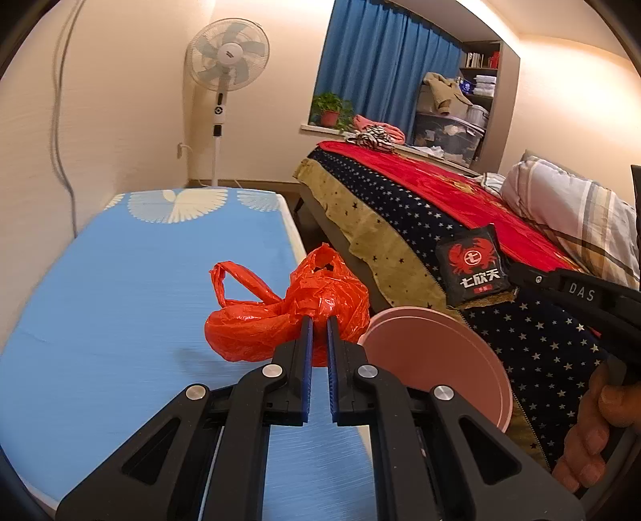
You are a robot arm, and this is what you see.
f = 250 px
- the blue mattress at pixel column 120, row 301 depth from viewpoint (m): 0.24
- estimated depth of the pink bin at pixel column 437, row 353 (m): 0.37
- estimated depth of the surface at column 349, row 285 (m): 0.14
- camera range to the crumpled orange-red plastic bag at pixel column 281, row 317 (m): 0.14
